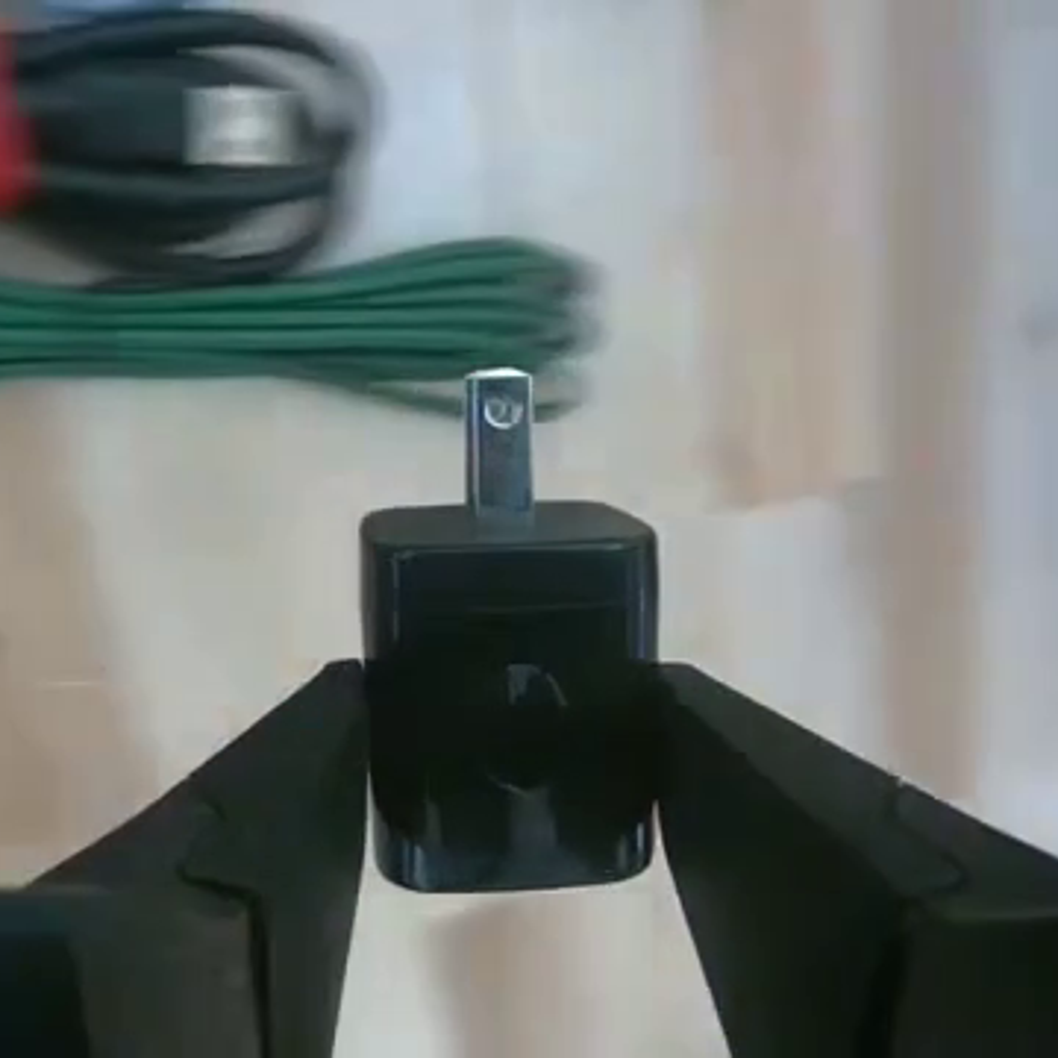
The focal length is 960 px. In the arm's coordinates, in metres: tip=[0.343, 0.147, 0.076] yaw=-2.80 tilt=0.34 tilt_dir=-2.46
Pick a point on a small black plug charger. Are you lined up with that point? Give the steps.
Small black plug charger: at (504, 692)
Going straight down, the gripper lands at: (514, 699)
Gap right in the picture ~ -0.006 m
Gap up in the picture ~ 0.005 m
Picture right, in the arm's axes = (cos(yaw), sin(yaw)) = (cos(-2.80), sin(-2.80)) = (-0.942, -0.335)
Picture up, in the arm's axes = (-sin(yaw), cos(yaw)) = (0.335, -0.942)
Move = gap right * picture right + gap up * picture up = -0.006 * (-0.942, -0.335) + 0.005 * (0.335, -0.942) = (0.007, -0.003) m
Goal = tip + move = (0.343, 0.147) + (0.007, -0.003) = (0.350, 0.144) m
Distance to move = sqrt(0.007**2 + (-0.003)**2) = 0.008 m
Lined up (within 0.02 m)? 0.008 < 0.02, so yes
